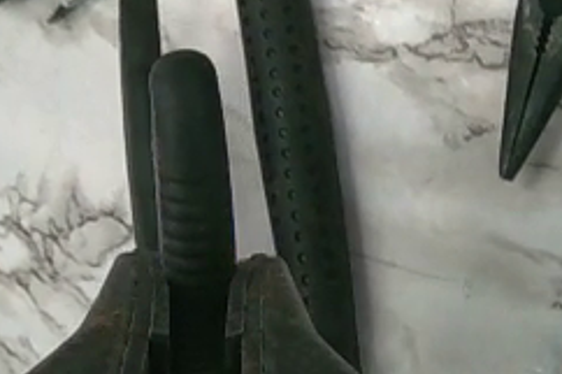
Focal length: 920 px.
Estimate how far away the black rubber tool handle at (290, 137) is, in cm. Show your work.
Actual size ≈ 2.0 cm
Endpoints: (256, 143), (332, 131)
Apparent size = √((332 - 256)² + (143 - 131)²) = 77 px
Distance = focal length × actual size / apparent size = 920 × 2.0 / 77 = 23.9 cm
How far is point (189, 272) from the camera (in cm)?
12.9
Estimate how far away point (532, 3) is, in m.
0.198
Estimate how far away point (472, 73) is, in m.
0.218
